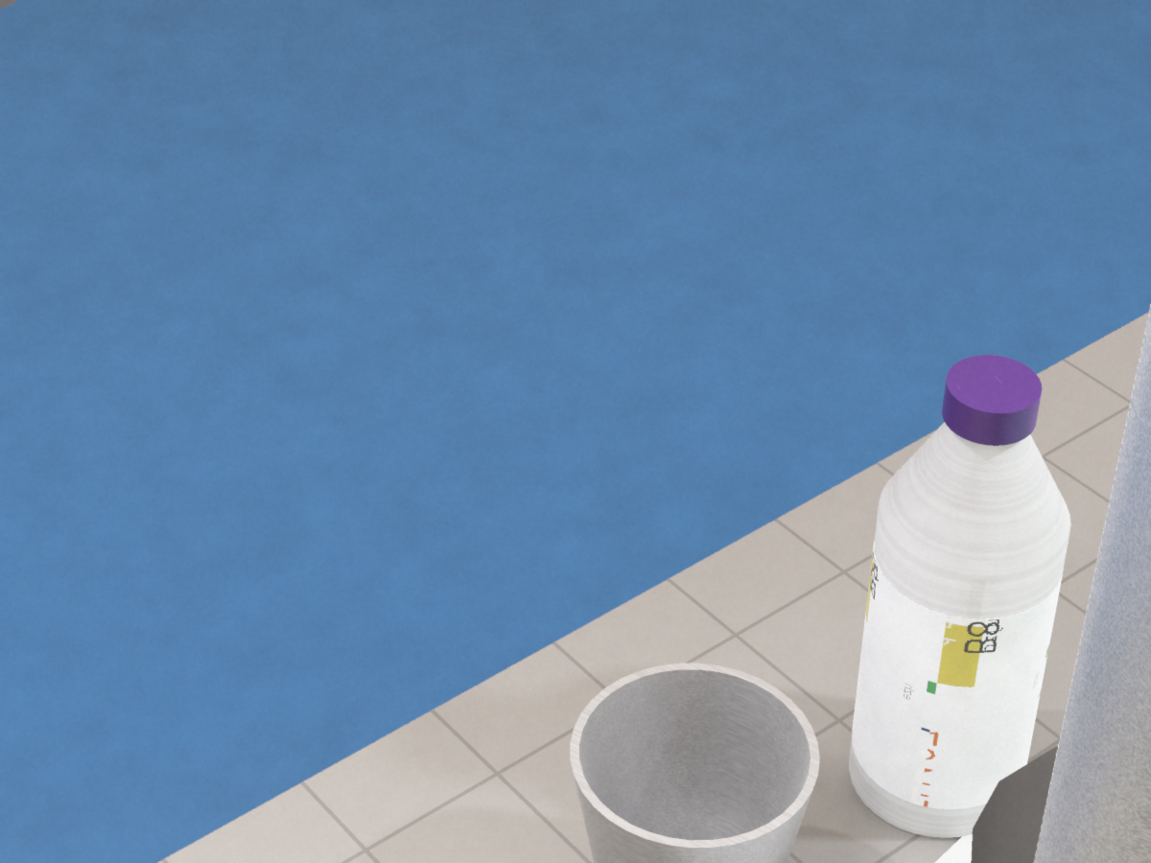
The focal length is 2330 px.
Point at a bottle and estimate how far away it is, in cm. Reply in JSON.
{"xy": [959, 607], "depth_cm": 75.3}
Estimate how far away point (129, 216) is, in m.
2.23
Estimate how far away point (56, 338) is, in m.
2.08
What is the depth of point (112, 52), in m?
2.47
